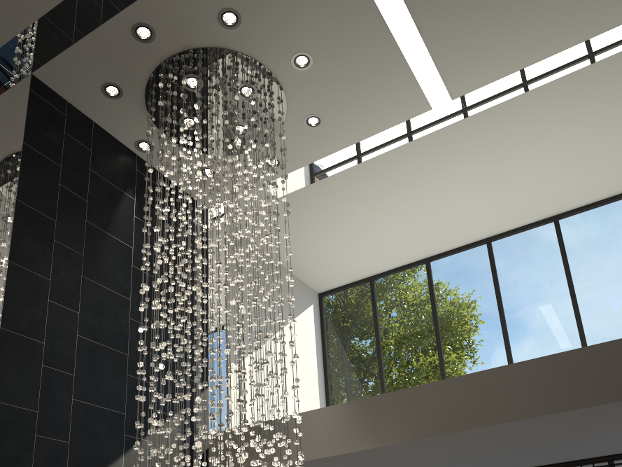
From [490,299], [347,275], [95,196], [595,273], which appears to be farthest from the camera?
[347,275]

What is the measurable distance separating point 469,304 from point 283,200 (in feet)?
12.2

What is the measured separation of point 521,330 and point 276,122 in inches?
152

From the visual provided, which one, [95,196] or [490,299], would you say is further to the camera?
[490,299]

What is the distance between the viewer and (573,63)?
5974 millimetres

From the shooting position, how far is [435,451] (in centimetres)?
551

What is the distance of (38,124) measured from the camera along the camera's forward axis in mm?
5569

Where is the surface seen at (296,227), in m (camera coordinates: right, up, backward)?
(-0.18, 0.06, -7.86)

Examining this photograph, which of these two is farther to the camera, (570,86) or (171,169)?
(171,169)

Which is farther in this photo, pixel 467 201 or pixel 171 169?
pixel 467 201

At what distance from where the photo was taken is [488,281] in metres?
8.01

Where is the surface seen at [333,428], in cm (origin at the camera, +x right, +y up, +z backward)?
(21, -184, -556)

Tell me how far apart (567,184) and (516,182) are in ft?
2.11

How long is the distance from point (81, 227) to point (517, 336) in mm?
5156

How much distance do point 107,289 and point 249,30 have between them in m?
2.49

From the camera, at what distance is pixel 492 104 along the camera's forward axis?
6334 millimetres

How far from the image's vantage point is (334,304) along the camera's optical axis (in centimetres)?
914

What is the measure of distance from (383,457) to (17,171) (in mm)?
4068

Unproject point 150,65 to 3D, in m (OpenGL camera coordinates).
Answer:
(-1.37, 1.39, -5.74)

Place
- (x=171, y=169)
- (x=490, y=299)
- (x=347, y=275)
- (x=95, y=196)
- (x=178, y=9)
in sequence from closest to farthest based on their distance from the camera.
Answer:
(x=178, y=9), (x=95, y=196), (x=171, y=169), (x=490, y=299), (x=347, y=275)

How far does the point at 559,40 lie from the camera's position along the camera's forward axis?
18.9 feet

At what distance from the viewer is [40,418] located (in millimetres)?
4369

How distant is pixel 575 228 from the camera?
7751 mm
